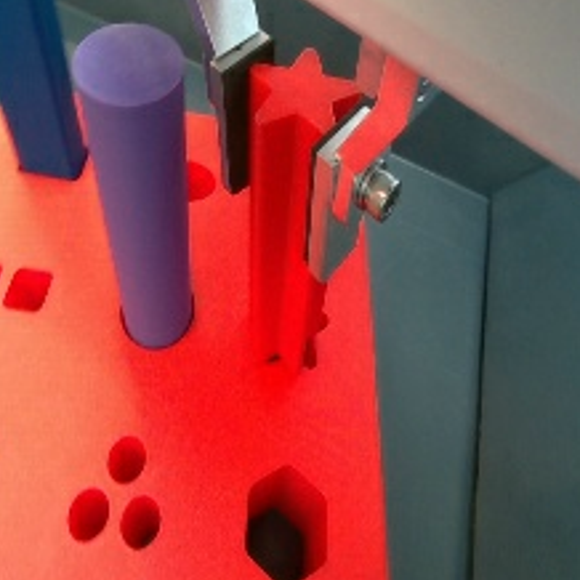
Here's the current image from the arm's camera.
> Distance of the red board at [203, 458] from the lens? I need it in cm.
17.2 centimetres
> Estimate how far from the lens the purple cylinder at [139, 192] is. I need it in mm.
132 millimetres
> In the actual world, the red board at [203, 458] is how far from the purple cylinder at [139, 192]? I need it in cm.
8.7 centimetres
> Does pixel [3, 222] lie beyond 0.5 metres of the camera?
no
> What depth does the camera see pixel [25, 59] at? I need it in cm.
18.4 centimetres
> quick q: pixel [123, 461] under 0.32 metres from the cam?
yes
